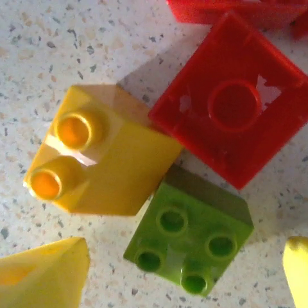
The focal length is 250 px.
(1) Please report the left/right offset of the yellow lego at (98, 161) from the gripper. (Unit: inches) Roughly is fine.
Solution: 1 in left
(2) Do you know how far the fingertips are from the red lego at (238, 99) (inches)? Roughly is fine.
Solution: 2 in
